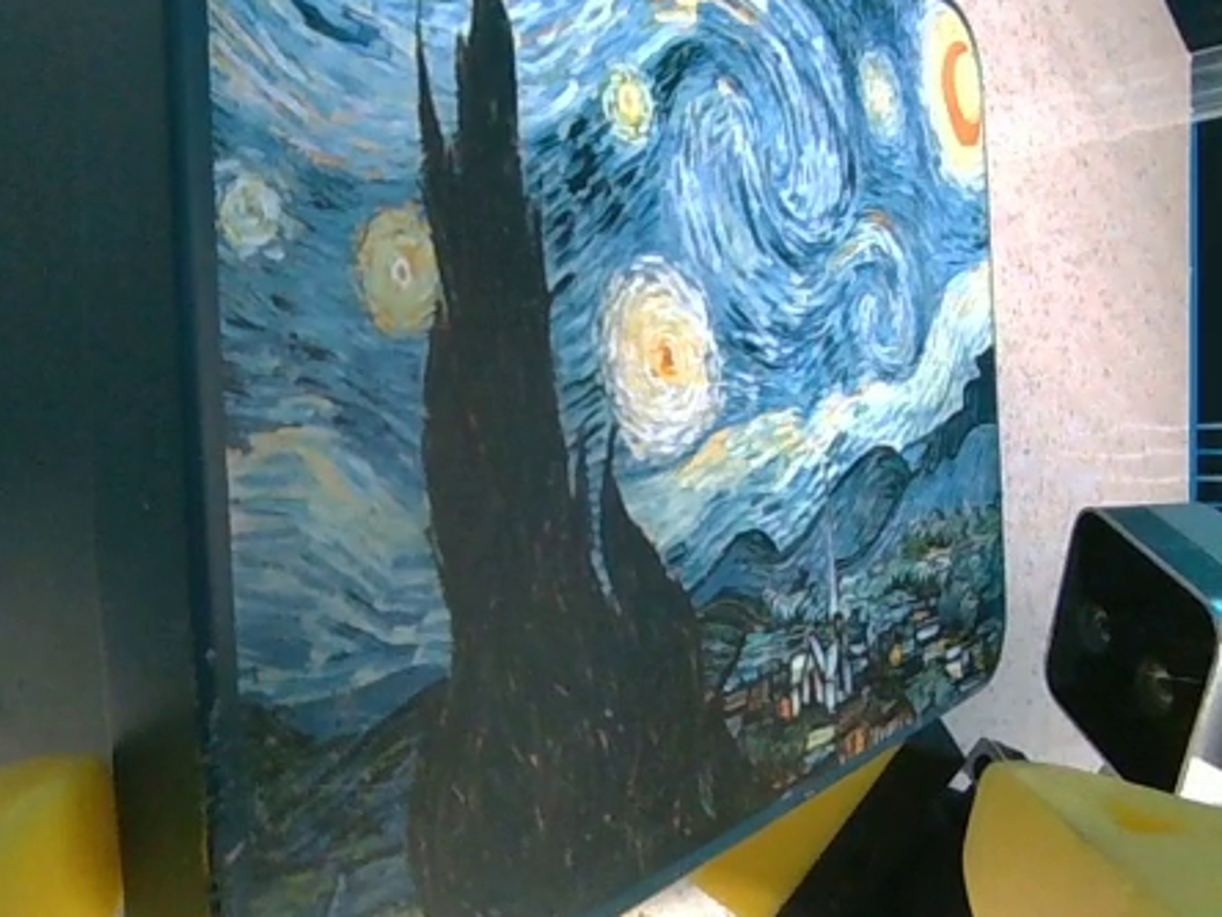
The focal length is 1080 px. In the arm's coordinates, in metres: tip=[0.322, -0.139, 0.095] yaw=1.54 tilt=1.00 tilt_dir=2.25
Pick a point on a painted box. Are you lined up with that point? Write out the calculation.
Painted box: pixel (447, 285)
Spot straight below the gripper: (454, 793)
Gap right in the image ≈ -0.003 m
Gap up in the image ≈ 0.048 m
Image right, in the arm's axes = (cos(yaw), sin(yaw)) = (cos(1.54), sin(1.54)) = (0.031, 1.000)
Image up, in the arm's axes = (-sin(yaw), cos(yaw)) = (-1.000, 0.031)
Move = gap right * image right + gap up * image up = -0.003 * (0.031, 1.000) + 0.048 * (-1.000, 0.031) = (-0.048, -0.002) m
Target = tip + move = (0.322, -0.139) + (-0.048, -0.002) = (0.274, -0.141) m
Length of the move = sqrt((-0.048)^2 + (-0.002)^2) = 0.048 m
Lined up (within 0.02 m)? 0.048 >= 0.02, so no
